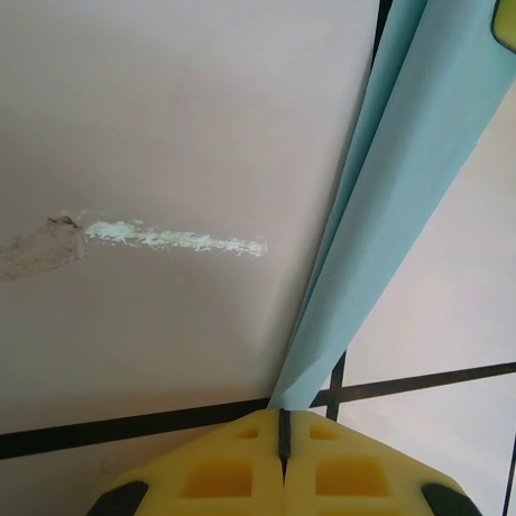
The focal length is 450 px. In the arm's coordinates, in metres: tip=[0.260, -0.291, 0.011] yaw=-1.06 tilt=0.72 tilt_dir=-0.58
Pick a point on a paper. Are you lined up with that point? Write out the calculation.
Paper: at (392, 224)
Where the gripper would land if it went straight down: (274, 426)
Error right in the image: about 0.032 m
Error up in the image: about 0.043 m
Image right, in the arm's axes = (cos(yaw), sin(yaw)) = (cos(-1.06), sin(-1.06)) = (0.489, -0.872)
Image up, in the arm's axes = (-sin(yaw), cos(yaw)) = (0.872, 0.489)
Move = error right * image right + error up * image up = 0.032 * (0.489, -0.872) + 0.043 * (0.872, 0.489) = (0.053, -0.007) m
Target = tip + move = (0.260, -0.291) + (0.053, -0.007) = (0.313, -0.298) m
Length of the move = sqrt(0.053^2 + (-0.007)^2) = 0.053 m
Lined up (within 0.02 m)? 0.053 >= 0.02, so no
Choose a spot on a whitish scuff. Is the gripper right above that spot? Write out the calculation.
Whitish scuff: at (147, 238)
Where the gripper would land if it went straight down: (274, 426)
Error right in the image: about -0.026 m
Error up in the image: about 0.042 m
Image right, in the arm's axes = (cos(yaw), sin(yaw)) = (cos(-1.06), sin(-1.06)) = (0.489, -0.872)
Image up, in the arm's axes = (-sin(yaw), cos(yaw)) = (0.872, 0.489)
Move = error right * image right + error up * image up = -0.026 * (0.489, -0.872) + 0.042 * (0.872, 0.489) = (0.024, 0.043) m
Target = tip + move = (0.260, -0.291) + (0.024, 0.043) = (0.284, -0.248) m
Length of the move = sqrt(0.024^2 + 0.043^2) = 0.049 m
Lined up (within 0.02 m)? 0.049 >= 0.02, so no
